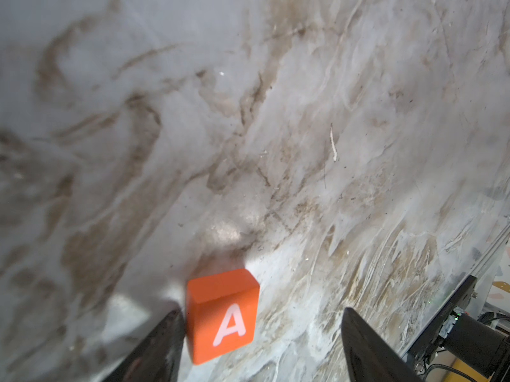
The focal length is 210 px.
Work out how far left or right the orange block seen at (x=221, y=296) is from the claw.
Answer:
Left 0.6 in.
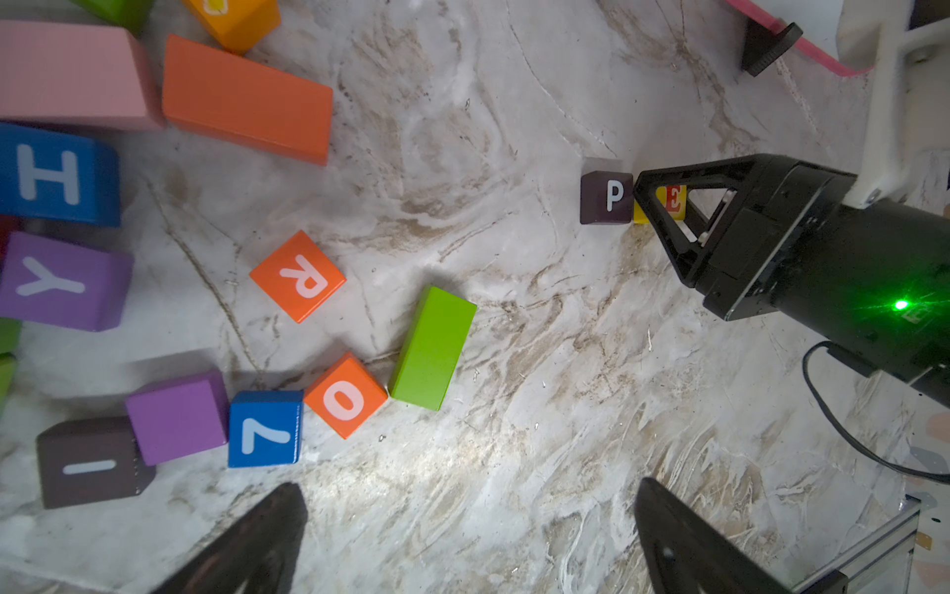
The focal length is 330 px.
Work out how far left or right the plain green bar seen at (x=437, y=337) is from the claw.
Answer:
Left 0.7 in.
